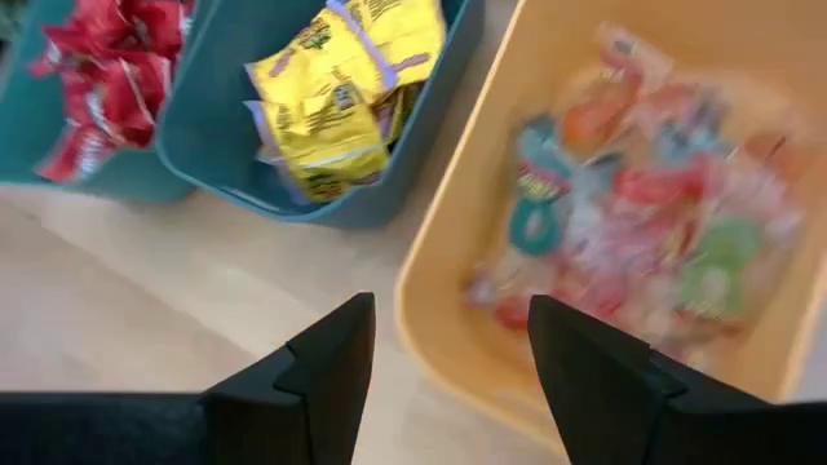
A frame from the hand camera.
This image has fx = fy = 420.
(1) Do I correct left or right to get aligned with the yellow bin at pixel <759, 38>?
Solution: Right
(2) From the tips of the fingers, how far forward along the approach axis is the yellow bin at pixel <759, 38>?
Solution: 111 millimetres
